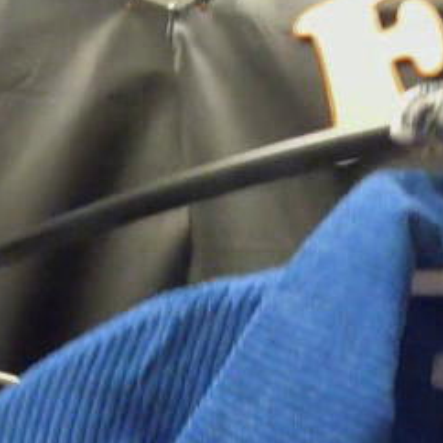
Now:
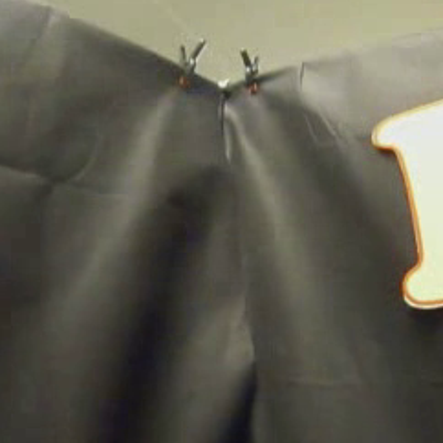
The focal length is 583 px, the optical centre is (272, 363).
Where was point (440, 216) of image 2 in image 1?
[349, 84]
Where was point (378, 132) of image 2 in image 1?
[298, 24]
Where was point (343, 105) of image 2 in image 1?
[272, 7]
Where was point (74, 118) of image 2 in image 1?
[19, 41]
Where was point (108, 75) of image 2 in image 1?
[53, 6]
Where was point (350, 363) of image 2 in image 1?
[273, 226]
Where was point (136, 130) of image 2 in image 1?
[79, 46]
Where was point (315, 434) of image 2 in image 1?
hidden
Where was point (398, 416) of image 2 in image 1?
hidden
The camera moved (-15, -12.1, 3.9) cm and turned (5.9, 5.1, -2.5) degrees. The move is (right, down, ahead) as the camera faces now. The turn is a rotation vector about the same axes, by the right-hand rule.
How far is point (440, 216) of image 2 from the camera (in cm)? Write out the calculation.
Match in image 1: (349, 84)
Lens distortion: too large to triangulate
Depth ≈ 66.1 cm
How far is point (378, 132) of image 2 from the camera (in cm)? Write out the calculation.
Match in image 1: (298, 24)
Lens distortion: too large to triangulate
Depth ≈ 72.4 cm
